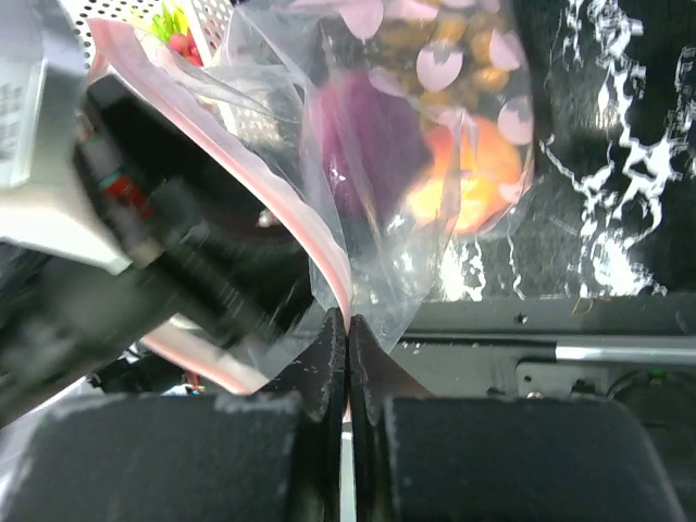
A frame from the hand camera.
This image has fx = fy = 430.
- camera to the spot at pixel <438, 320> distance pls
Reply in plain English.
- Along the camera's viewing axis, the spot at pixel <438, 320> is 15.9 inches out.
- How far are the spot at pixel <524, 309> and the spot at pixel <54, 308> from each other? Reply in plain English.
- The segment joining the spot at pixel <524, 309> and the spot at pixel <54, 308> has a length of 12.9 inches.
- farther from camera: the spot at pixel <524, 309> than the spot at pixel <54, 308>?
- yes
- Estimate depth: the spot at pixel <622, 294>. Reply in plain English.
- The z-distance from the camera to the spot at pixel <622, 294> is 12.4 inches.
